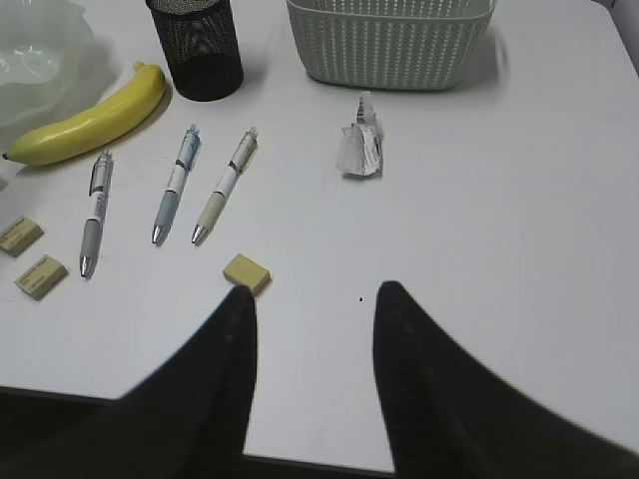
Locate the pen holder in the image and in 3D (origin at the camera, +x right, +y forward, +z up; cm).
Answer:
[195, 45], at (-12.5, 48.6, 17.3)

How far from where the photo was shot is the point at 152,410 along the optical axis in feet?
0.23

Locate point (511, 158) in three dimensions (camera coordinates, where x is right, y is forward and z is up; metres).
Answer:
(0.178, 0.462, 0.059)

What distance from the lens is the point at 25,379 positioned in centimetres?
34.7

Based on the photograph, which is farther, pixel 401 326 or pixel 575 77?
pixel 575 77

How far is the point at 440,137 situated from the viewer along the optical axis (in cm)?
48.3

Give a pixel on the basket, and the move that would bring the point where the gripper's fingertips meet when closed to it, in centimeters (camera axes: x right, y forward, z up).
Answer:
(389,41), offset (6.7, 35.2, 19.8)

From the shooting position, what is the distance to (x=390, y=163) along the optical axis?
0.46m

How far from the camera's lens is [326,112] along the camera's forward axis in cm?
51.3

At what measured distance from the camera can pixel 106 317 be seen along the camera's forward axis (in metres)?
0.37

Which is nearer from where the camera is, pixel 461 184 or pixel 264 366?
pixel 264 366

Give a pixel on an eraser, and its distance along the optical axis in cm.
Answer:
(247,273), 38.0 cm

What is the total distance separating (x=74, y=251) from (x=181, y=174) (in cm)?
11.2

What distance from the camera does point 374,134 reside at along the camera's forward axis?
48.6 centimetres

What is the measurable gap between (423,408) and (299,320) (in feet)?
0.96

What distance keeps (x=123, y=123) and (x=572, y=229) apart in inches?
16.71

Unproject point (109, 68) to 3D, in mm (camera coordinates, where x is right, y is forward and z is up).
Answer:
(-246, 571, 177)

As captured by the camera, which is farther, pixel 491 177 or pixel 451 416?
pixel 491 177

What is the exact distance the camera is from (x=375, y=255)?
15.70 inches

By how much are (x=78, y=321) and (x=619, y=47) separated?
0.62 metres
